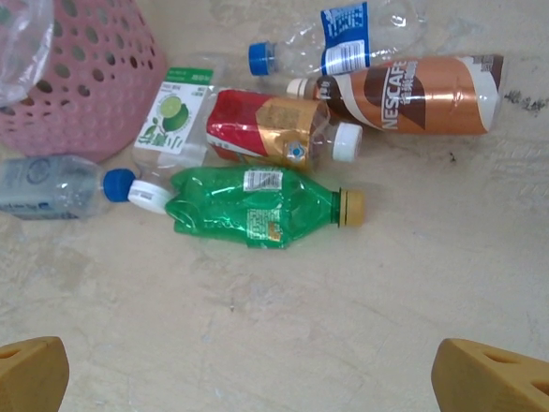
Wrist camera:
farther from the fingertips — the lime-label bottle at 170,116 or the red-label bottle at 268,126?
The lime-label bottle

For the crushed green bottle at 249,209, the stationary target, which direction must the brown bottle at 408,94 be moved horizontally in the image?
Left

gripper goes 50cm forward, fingertips short of the crushed green bottle at 249,209? Write 1 for yes and 0 for no.
0

which vertical way in the frame should the gripper move to line up with the brown bottle at 408,94?
Up

